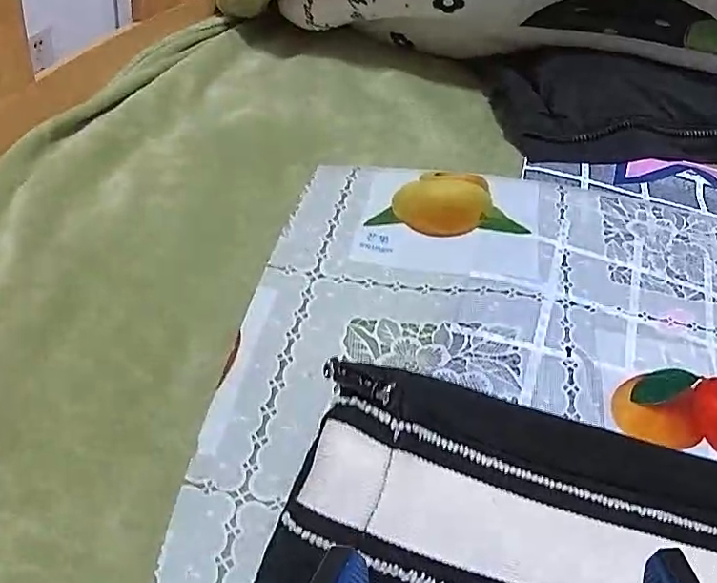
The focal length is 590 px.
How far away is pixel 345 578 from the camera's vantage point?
10.1 centimetres

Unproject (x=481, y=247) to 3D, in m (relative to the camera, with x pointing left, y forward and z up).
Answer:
(-0.062, 0.298, 0.023)

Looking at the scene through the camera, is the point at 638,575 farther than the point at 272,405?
No

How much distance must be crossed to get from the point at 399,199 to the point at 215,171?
12.9 cm

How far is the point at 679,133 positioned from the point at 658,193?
0.277 feet

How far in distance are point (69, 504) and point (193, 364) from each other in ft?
0.264

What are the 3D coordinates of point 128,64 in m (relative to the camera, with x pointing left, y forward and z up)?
(0.226, 0.499, 0.219)

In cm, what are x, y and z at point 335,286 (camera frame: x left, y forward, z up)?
(1.1, 27.9, 0.2)

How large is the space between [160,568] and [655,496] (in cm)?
17.2

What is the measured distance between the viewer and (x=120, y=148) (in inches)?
15.78

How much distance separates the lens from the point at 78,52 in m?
0.454

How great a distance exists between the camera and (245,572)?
177 millimetres

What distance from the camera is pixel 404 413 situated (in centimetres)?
18.6

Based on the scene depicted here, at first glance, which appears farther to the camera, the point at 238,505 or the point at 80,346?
the point at 80,346

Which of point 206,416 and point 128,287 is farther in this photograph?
point 128,287

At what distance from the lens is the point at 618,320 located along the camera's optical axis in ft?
0.853

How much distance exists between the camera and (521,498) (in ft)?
0.560

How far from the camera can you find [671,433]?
0.689ft

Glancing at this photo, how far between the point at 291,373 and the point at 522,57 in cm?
35.6

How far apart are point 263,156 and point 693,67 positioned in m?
0.339

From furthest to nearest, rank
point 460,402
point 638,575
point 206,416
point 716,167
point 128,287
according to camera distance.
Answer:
point 716,167, point 128,287, point 206,416, point 460,402, point 638,575

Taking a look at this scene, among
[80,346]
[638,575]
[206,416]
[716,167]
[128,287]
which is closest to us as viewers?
[638,575]

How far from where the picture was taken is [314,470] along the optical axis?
0.177 meters
